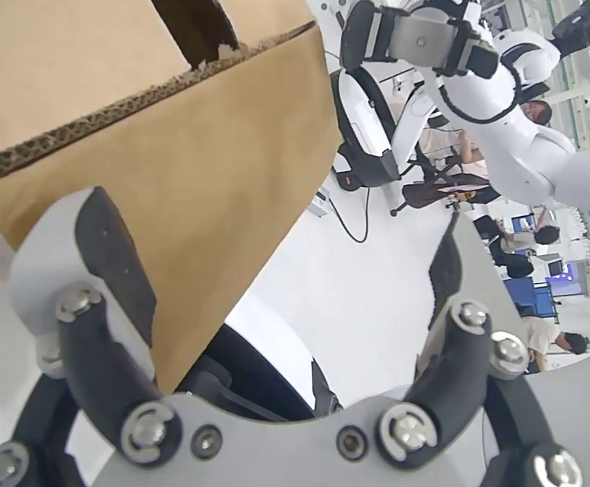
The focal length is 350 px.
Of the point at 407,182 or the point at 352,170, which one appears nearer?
the point at 352,170

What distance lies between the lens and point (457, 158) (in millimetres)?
2549

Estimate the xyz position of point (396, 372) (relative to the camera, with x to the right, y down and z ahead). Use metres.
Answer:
(0.637, 0.810, 2.307)

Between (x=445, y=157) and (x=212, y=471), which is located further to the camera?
(x=445, y=157)

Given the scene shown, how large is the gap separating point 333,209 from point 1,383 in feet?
6.164

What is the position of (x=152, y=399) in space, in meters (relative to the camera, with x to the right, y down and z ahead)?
(-0.028, 0.031, 0.070)

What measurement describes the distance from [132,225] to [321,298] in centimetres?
167.6

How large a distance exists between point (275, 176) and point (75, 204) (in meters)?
0.144

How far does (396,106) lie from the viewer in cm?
215.9

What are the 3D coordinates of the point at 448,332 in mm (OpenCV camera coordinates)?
(34, 20, 81)

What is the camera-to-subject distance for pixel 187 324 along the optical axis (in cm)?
16.0

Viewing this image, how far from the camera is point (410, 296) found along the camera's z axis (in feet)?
9.066

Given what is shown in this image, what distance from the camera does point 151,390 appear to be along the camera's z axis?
2.83 inches

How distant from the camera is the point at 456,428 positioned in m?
0.066

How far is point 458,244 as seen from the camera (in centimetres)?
10.5

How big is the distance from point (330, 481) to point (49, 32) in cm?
14.7

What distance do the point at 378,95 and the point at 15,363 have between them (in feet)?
6.820

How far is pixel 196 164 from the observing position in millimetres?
155

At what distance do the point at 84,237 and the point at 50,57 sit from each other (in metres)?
0.067

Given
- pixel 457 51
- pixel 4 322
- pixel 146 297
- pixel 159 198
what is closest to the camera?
pixel 146 297

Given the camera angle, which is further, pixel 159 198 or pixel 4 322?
pixel 4 322

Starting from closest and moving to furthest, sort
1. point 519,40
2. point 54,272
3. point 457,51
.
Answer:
point 54,272
point 457,51
point 519,40

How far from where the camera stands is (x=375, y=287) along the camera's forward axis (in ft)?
7.523
